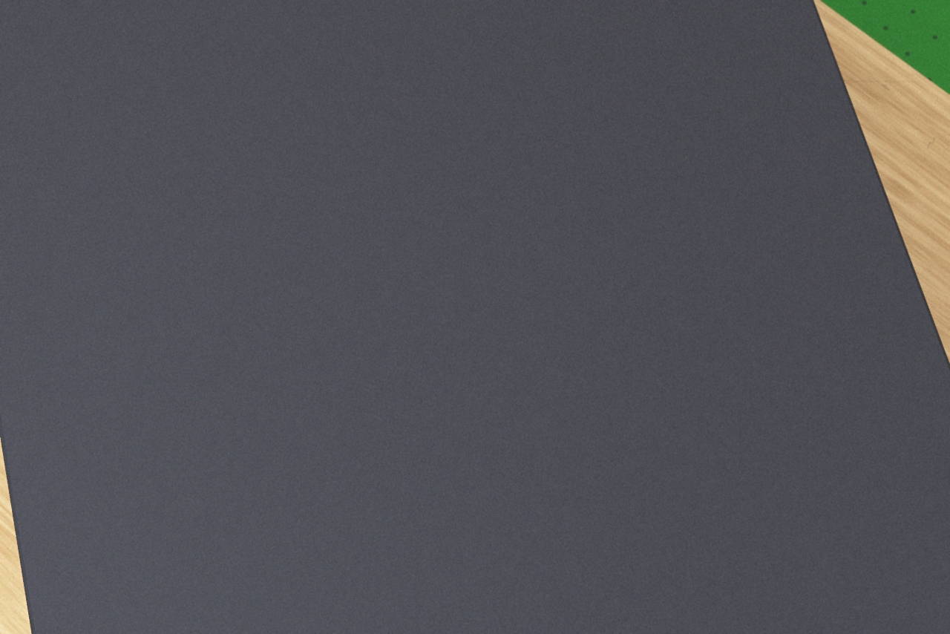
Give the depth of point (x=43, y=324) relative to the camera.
29.6cm
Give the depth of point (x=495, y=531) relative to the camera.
28.3cm
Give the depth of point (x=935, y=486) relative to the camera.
28.6cm
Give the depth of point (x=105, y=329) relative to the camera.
29.5cm
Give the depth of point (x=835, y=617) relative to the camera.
27.8cm
